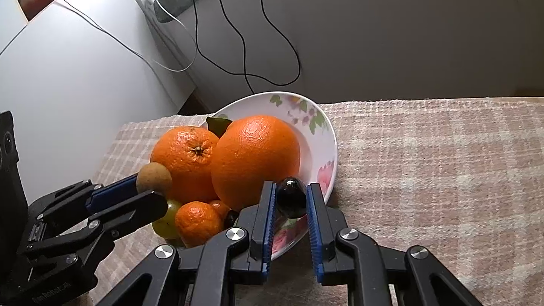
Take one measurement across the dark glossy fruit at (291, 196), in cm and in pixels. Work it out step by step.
True size: about 2.4 cm
Edge pixels: (291, 176), (291, 218)
Apparent size = 218 - 176 = 42 px
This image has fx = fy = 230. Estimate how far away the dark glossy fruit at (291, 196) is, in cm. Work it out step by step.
Distance = focal length * true size / apparent size = 230 * 2.4 / 42 = 13.1 cm
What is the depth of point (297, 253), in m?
0.153
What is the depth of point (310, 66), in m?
0.552
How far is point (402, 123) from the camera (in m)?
0.192
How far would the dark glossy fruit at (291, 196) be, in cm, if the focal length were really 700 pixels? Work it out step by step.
Distance = focal length * true size / apparent size = 700 * 2.4 / 42 = 40.0 cm
